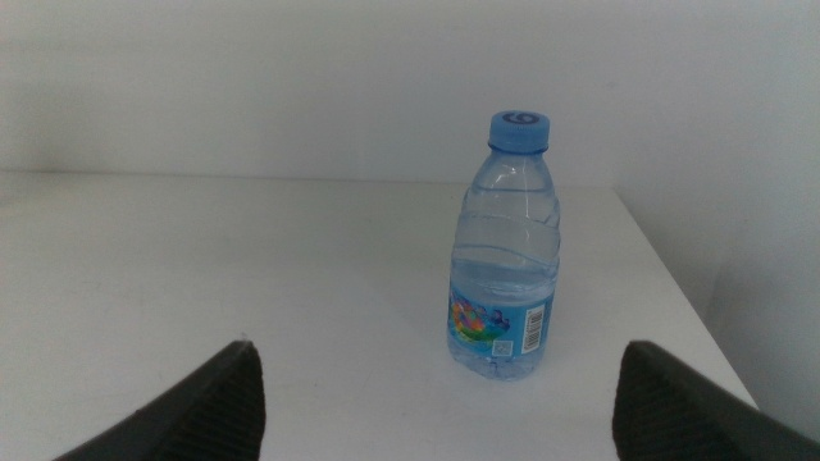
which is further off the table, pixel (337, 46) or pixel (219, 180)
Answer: pixel (337, 46)
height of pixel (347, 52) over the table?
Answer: 14.1cm
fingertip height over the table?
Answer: 18.1cm
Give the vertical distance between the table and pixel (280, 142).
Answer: 4.0cm
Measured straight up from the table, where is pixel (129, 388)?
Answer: 0.0cm
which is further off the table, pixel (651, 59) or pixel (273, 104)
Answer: pixel (651, 59)
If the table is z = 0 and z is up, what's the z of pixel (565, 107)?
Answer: 9.6cm
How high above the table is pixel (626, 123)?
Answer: 8.2cm
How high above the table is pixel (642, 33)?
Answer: 17.3cm
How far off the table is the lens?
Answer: 26.5cm
